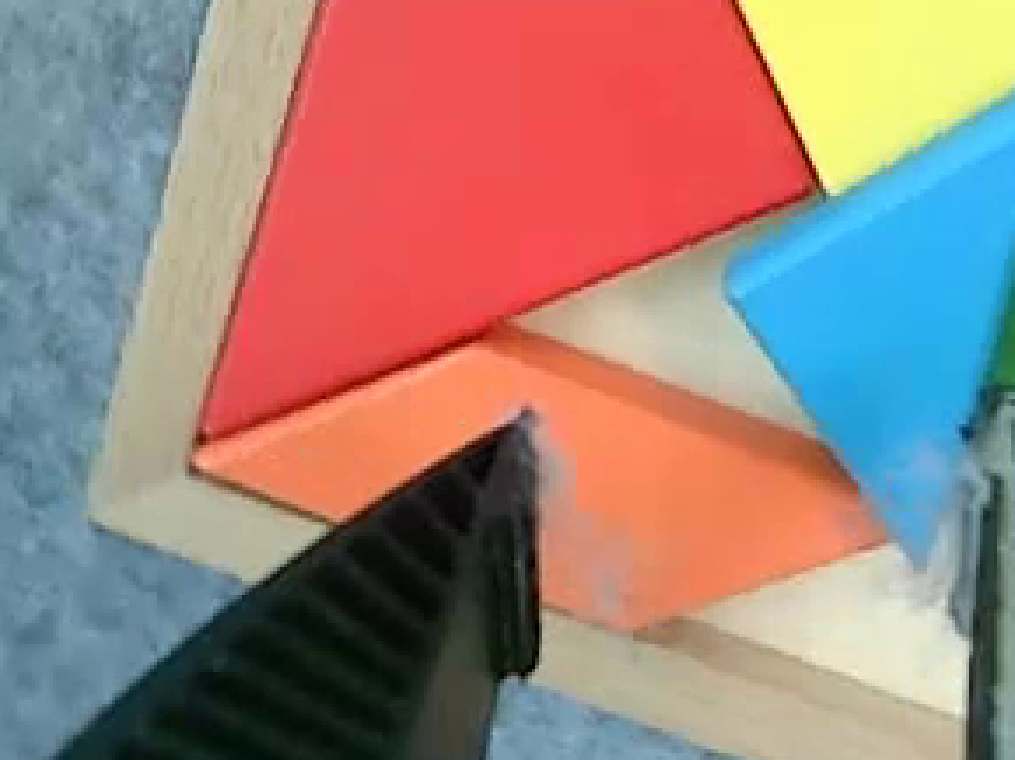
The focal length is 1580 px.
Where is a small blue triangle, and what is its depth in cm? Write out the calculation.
Location: (915, 302)
Edge pixels: (739, 253), (1002, 326)
Span in the image = √((1002 − 739)² + (326 − 253)²) = 273 px
Physical span ≈ 2.4 cm
Depth = focal length × physical span ÷ span in the image = 1580 × 2.4 ÷ 273 = 13.9 cm
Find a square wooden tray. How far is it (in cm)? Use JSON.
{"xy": [257, 22], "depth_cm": 14.5}
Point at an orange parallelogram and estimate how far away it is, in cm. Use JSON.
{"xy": [652, 488], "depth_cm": 15.3}
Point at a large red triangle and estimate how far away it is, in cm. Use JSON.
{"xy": [512, 22], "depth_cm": 14.1}
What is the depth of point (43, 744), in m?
0.183
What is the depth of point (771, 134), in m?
0.141
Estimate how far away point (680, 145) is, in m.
0.142
